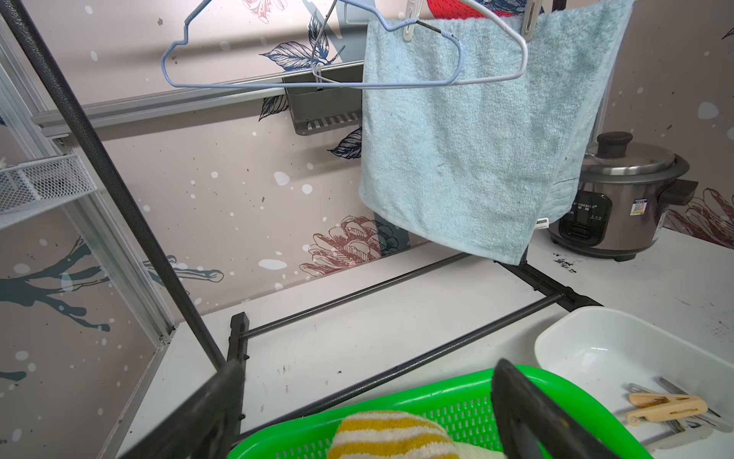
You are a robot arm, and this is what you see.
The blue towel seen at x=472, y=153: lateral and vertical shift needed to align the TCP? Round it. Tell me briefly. About 16 centimetres to the right and 0 centimetres up.
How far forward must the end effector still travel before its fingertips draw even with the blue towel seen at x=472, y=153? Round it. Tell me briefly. 33 centimetres ahead.
